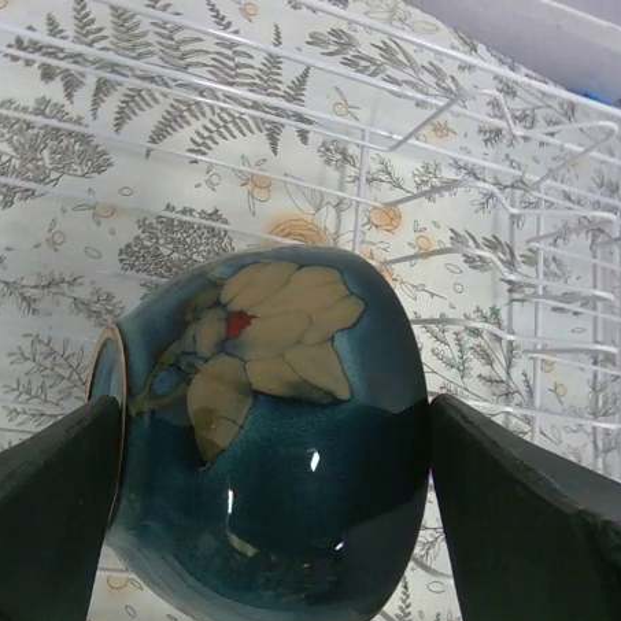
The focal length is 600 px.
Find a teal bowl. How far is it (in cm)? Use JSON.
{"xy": [261, 370], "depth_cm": 12.8}
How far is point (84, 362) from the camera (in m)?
0.265
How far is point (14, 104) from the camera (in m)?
0.276
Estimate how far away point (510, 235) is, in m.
0.351
